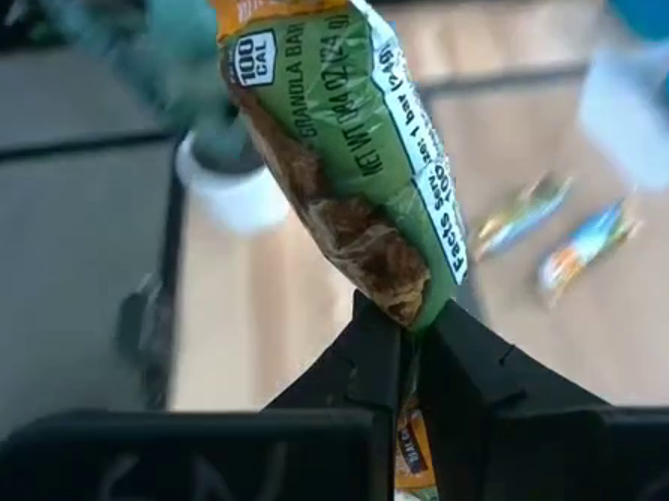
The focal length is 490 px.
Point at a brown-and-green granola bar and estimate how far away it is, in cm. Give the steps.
Pixel: (342, 141)
Edge pixels: (267, 166), (417, 98)
Apparent span = √((417 - 267)² + (166 - 98)²) = 165 px
Actual span ≈ 2.8 cm
Distance from the camera = focal length × actual span / apparent span = 490 × 2.8 / 165 = 8.3 cm
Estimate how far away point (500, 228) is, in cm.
43.8
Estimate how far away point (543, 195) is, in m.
0.46
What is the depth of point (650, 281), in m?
0.43
